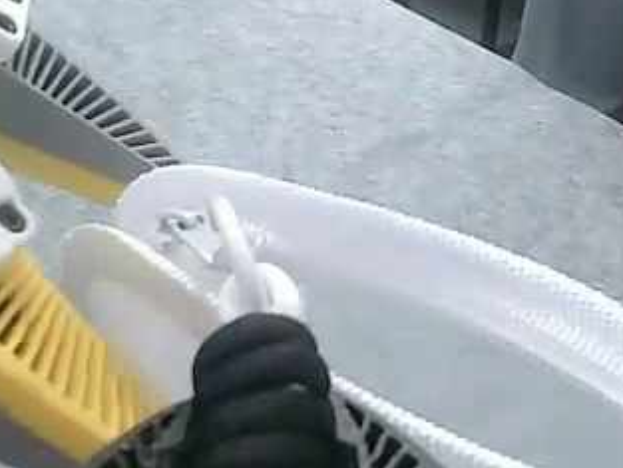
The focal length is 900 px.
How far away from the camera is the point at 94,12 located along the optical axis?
59.8 cm

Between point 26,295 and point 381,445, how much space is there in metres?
0.073

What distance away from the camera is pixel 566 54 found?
0.935 m

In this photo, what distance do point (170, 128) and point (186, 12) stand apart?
0.423ft

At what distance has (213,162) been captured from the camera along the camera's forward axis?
1.623 feet

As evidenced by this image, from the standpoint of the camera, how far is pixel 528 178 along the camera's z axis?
1.683 ft

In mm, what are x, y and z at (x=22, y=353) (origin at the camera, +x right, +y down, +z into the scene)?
(-49, 20, 153)

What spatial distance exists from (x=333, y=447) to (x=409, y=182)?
388 millimetres

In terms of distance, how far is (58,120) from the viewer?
0.612ft

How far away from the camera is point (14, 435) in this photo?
154 millimetres

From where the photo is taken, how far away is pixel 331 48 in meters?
0.594

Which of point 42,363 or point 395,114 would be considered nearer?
point 42,363

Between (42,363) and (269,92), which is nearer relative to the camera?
(42,363)

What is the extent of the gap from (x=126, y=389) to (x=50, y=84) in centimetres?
6.6

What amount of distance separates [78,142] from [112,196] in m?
0.014

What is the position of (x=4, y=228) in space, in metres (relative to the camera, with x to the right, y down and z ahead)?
(-0.054, -0.001, 0.160)

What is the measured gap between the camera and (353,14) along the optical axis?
63.1 cm

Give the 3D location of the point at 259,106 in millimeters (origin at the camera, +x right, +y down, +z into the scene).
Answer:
(-31, -75, 539)

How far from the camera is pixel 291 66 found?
57.4 cm

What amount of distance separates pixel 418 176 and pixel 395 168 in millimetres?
14

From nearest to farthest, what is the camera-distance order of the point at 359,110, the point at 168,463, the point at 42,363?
the point at 168,463 → the point at 42,363 → the point at 359,110

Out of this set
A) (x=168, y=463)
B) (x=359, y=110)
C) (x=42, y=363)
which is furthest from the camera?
(x=359, y=110)
